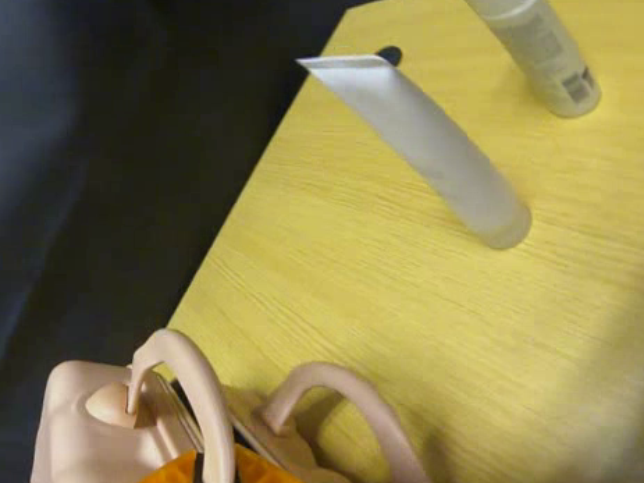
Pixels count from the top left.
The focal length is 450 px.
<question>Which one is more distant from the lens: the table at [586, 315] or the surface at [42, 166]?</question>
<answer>The surface at [42, 166]</answer>
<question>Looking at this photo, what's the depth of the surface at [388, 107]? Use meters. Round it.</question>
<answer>About 0.17 m</answer>
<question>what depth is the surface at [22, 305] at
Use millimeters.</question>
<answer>About 400 mm</answer>
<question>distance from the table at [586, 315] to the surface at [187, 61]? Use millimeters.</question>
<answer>About 459 mm</answer>
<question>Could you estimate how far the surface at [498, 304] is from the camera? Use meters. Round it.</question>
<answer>About 0.25 m</answer>
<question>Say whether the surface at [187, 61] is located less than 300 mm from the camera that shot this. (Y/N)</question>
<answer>N</answer>
